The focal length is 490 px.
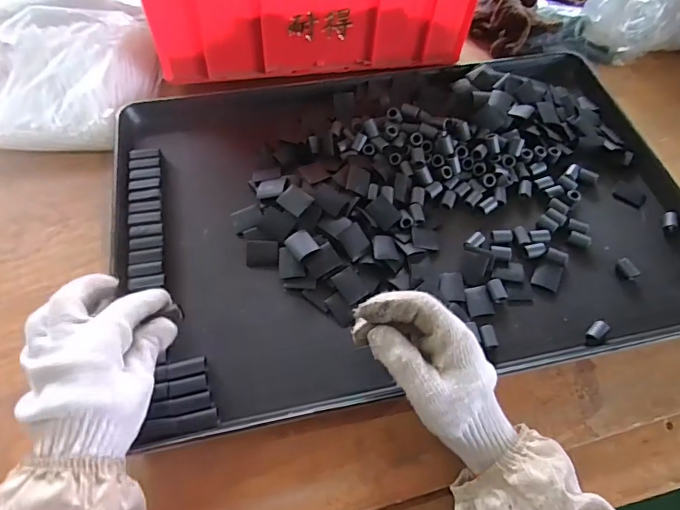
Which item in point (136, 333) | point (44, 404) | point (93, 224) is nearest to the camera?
point (44, 404)

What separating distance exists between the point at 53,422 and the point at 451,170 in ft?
1.411

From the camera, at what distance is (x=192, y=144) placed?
1.895ft

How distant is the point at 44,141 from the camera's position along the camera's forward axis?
0.559 metres

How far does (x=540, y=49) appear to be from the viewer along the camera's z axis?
0.675 meters

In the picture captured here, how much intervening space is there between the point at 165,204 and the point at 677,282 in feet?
1.767

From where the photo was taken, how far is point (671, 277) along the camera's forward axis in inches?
19.44

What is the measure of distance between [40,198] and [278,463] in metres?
0.384

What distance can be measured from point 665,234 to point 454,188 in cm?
23.1

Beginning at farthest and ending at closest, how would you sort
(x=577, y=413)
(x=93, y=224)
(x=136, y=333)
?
(x=93, y=224) > (x=577, y=413) > (x=136, y=333)

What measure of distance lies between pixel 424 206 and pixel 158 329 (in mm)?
292

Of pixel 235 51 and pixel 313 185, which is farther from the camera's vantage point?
pixel 235 51

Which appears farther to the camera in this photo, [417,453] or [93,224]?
[93,224]

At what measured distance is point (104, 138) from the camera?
22.13 inches

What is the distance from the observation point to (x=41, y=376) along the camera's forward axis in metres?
0.336

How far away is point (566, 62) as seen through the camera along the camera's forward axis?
25.84 inches

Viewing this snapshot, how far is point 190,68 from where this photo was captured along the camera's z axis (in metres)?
0.601

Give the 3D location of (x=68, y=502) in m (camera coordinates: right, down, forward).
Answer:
(-0.159, 0.145, 0.289)

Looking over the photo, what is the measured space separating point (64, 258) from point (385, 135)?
36.4 cm

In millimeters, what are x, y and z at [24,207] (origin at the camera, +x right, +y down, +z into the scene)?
(-337, -51, 527)

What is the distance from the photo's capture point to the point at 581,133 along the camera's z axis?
578mm

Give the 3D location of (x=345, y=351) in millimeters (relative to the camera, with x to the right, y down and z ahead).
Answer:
(5, 87, 439)

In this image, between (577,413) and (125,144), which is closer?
(577,413)
